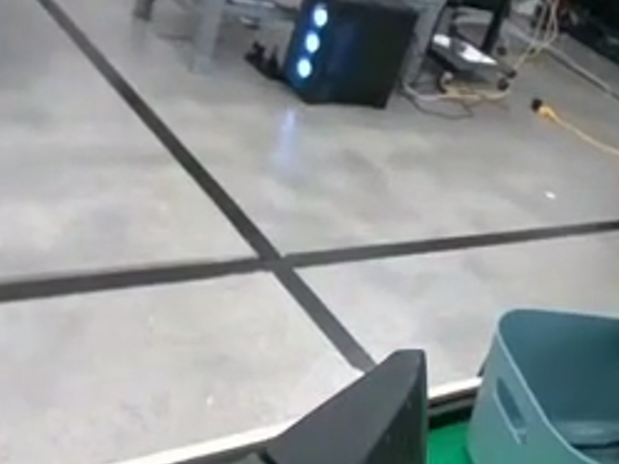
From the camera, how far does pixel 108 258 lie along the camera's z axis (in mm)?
2221

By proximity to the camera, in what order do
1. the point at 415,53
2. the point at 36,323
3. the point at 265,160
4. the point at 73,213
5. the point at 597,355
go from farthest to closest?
the point at 415,53 > the point at 265,160 > the point at 73,213 > the point at 36,323 > the point at 597,355

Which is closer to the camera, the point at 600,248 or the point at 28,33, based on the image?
the point at 600,248

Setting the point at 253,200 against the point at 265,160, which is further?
the point at 265,160

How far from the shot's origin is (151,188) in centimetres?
257.2

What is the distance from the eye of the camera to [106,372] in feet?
6.08

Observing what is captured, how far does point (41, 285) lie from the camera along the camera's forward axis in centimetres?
205.8

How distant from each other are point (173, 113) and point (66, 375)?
1.43m

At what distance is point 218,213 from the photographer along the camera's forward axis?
2.54m

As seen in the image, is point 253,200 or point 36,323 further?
point 253,200

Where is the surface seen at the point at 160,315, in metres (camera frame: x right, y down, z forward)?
(-0.342, 0.202, 2.064)

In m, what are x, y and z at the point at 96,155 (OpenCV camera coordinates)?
(-0.623, -0.228, 2.653)

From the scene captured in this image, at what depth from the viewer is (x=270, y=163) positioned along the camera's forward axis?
2.91m

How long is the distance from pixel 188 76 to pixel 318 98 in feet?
1.70

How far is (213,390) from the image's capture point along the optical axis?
1872 mm

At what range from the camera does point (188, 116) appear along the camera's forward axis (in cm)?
307.0

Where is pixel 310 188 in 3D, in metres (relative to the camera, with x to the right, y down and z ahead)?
(0.016, -0.148, 2.843)

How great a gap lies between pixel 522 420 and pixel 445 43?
386.2cm

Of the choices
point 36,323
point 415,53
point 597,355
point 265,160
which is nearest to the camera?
point 597,355

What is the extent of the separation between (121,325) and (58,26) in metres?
1.86

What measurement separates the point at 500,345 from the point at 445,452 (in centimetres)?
11.2

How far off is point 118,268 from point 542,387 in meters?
1.65

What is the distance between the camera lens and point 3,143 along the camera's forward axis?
2591 mm
